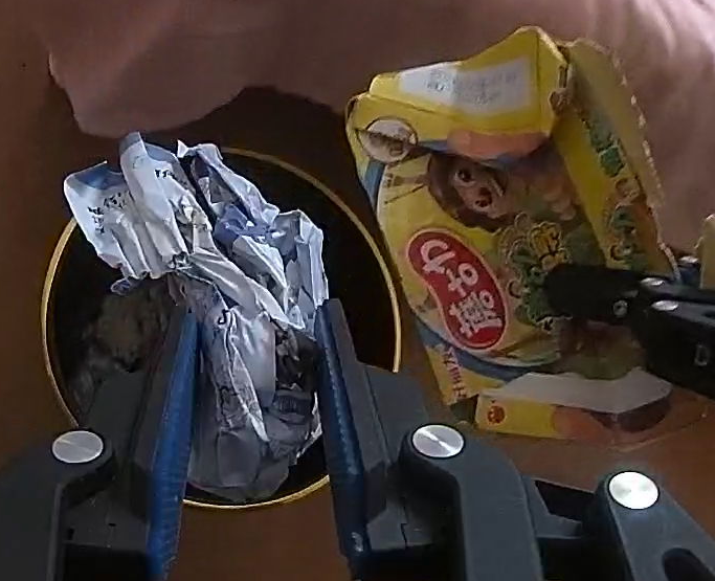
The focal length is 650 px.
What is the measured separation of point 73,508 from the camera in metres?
0.07

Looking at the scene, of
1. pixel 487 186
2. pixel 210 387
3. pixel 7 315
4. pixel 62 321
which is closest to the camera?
pixel 210 387

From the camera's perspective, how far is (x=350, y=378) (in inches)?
3.99

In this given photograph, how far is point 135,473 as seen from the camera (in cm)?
7.8

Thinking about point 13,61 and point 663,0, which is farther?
point 13,61

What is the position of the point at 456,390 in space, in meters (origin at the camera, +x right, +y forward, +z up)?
(0.033, 0.209, -0.033)

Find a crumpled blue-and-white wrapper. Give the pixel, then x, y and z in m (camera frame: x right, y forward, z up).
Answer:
(215, 280), at (-0.027, 0.120, 0.002)

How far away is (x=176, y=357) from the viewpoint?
0.10 m

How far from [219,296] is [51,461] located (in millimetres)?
52

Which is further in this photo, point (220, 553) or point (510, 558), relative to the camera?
point (220, 553)

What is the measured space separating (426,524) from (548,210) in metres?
0.13

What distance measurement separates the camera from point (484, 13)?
33.4 centimetres

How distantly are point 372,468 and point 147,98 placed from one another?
354 millimetres

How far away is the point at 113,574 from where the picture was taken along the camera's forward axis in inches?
2.67

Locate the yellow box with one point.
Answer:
(497,240)

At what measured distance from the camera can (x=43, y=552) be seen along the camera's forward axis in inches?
2.32

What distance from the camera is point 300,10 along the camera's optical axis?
0.34 m

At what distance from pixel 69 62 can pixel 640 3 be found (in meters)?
0.40

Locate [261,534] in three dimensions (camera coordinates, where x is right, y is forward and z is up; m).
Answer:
(-0.085, 0.597, -0.242)
